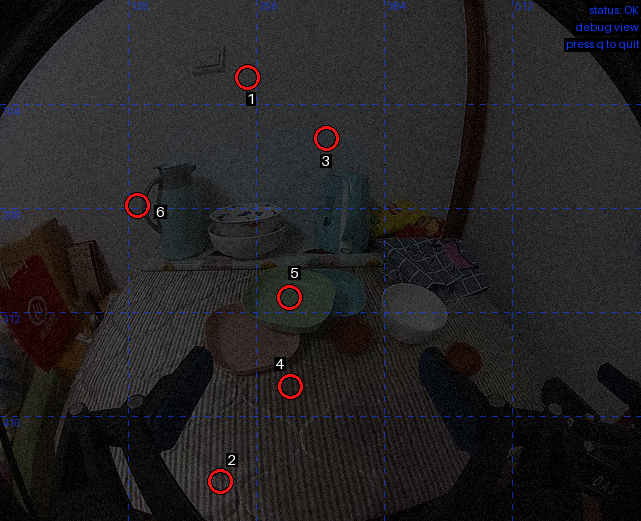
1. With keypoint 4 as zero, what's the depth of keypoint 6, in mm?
Approximately 265 millimetres.
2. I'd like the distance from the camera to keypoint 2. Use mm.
Depth: 197 millimetres.
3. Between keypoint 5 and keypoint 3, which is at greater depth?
It would be keypoint 3.
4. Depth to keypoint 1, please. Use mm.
About 468 millimetres from the camera.
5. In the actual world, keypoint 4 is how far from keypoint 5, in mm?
160 millimetres
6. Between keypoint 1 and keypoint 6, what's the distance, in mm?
Best guess: 492 millimetres.
